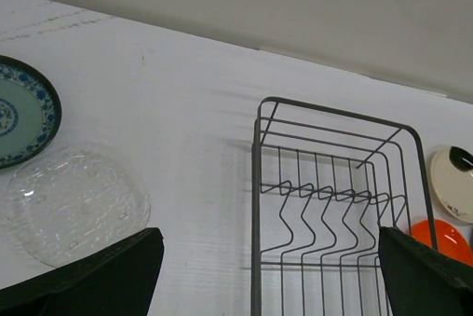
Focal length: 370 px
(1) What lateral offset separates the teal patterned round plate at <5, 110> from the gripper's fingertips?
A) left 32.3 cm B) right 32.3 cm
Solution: A) left 32.3 cm
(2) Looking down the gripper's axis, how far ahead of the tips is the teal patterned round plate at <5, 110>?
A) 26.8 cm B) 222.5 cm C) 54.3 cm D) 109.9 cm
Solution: A) 26.8 cm
